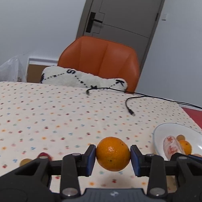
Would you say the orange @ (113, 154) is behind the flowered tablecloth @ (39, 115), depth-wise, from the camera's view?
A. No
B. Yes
A.
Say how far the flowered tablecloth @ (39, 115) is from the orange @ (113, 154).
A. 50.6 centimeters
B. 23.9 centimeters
B.
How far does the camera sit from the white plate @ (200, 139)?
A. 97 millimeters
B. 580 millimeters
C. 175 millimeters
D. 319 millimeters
D.
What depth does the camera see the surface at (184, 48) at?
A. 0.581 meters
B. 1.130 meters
B.
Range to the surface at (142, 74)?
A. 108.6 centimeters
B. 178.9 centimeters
B.
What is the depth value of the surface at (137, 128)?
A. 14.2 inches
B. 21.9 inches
A.
